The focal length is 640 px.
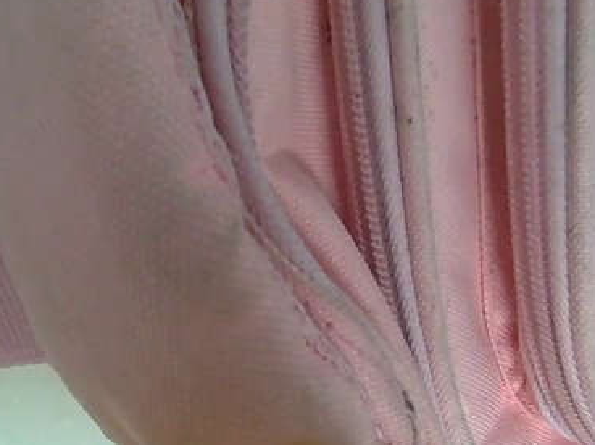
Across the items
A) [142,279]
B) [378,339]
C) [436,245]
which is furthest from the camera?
[436,245]

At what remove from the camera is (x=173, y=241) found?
7.1 centimetres

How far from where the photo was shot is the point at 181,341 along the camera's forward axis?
7.4cm

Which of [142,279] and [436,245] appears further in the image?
[436,245]

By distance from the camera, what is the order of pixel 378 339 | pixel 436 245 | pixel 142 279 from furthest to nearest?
pixel 436 245, pixel 378 339, pixel 142 279

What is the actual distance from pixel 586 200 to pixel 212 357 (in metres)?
0.080

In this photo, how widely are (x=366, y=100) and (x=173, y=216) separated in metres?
0.049

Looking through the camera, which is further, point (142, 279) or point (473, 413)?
point (473, 413)

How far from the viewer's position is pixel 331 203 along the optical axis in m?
0.110

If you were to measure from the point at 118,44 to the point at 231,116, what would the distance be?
25 millimetres

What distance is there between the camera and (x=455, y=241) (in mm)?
122

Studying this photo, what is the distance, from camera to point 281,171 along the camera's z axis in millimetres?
103

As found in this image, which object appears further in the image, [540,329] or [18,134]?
[540,329]

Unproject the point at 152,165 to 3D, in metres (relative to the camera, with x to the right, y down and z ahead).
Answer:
(-0.016, -0.006, 0.070)

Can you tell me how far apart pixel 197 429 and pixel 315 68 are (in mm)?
61

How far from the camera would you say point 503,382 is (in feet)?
0.432

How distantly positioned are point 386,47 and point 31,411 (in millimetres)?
101

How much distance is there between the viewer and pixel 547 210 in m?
0.121

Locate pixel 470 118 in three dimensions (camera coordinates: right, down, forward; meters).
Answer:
(0.030, -0.018, 0.121)

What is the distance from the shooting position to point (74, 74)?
2.72 inches

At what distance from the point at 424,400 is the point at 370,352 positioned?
0.019 metres

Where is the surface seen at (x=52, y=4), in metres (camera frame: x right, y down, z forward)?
(-0.027, -0.024, 0.068)

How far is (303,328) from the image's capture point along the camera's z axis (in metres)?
0.078
